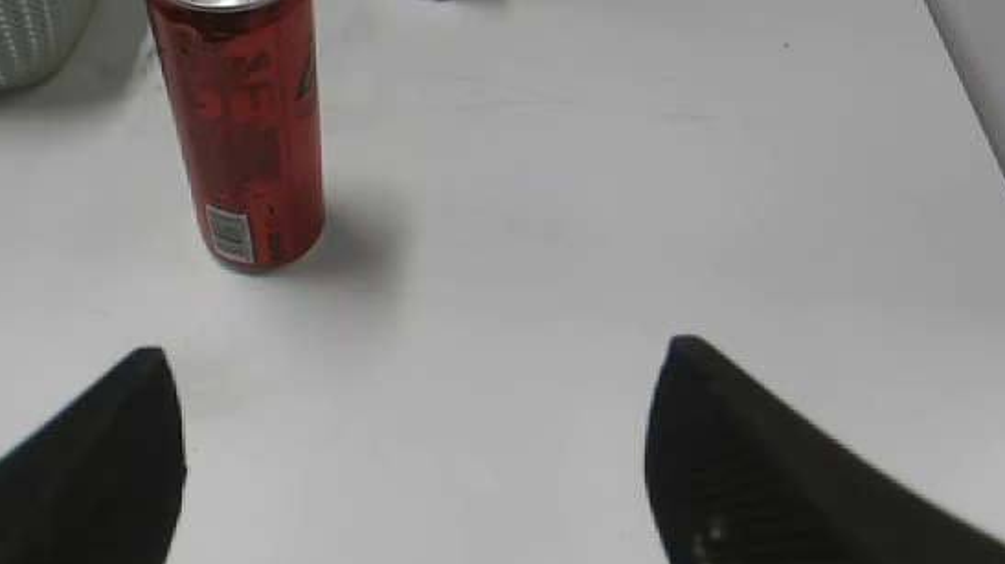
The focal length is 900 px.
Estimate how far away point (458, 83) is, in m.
0.464
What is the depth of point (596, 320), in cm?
37.7
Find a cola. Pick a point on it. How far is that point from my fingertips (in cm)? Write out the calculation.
Where the fingertips would meet: at (421, 418), depth: about 12.1 cm
Cola: at (245, 98), depth: about 30.6 cm
Forward = object depth - fingertip depth = 30.6 - 12.1 = 18.5 cm
Right of the fingertips: about -6.2 cm
Down from the fingertips: about -7.0 cm
Total distance = sqrt(forward^2 + right^2 + down^2) = sqrt(18.5^2 + (-6.2)^2 + (-7.0)^2) = 20.7 cm
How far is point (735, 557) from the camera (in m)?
0.097
